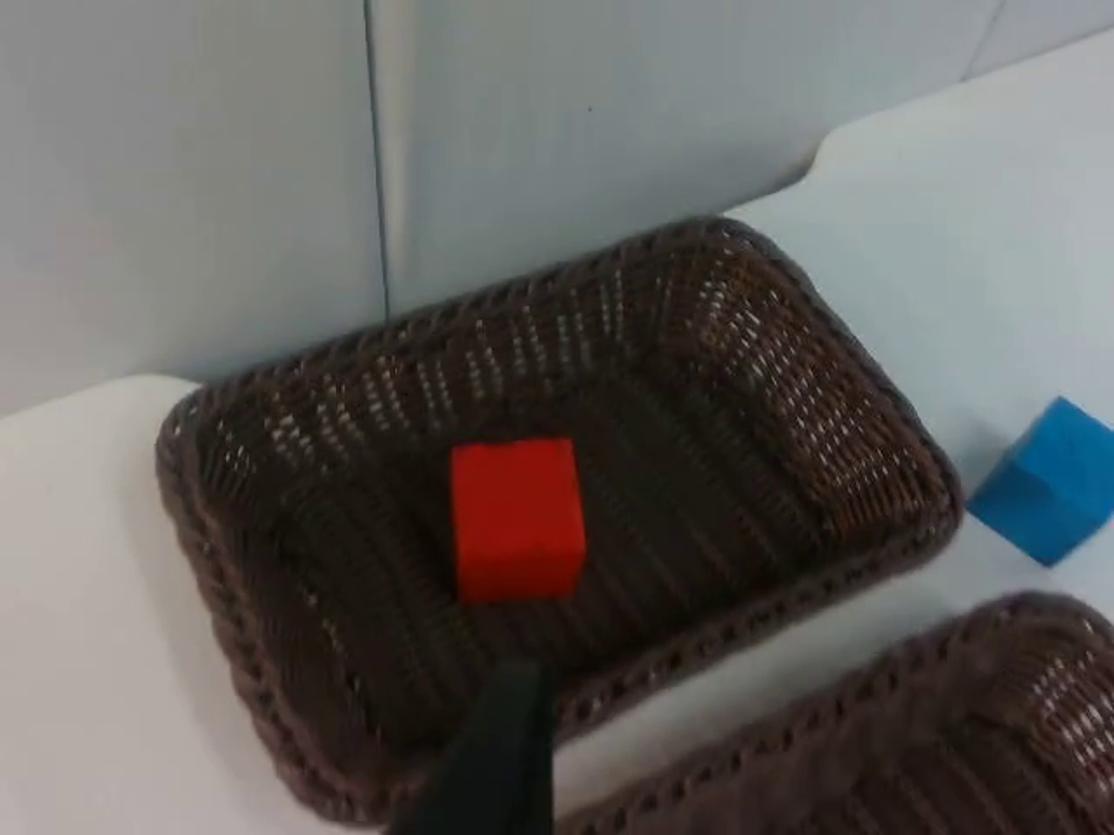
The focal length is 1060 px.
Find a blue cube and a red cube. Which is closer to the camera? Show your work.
Blue cube: at (1046, 496), depth ≈ 47.7 cm
Red cube: at (516, 491), depth ≈ 41.7 cm
Depths: 41.7 < 47.7
Closer: red cube
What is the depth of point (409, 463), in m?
0.48
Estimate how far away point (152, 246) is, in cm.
45.1
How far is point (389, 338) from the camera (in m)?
0.45
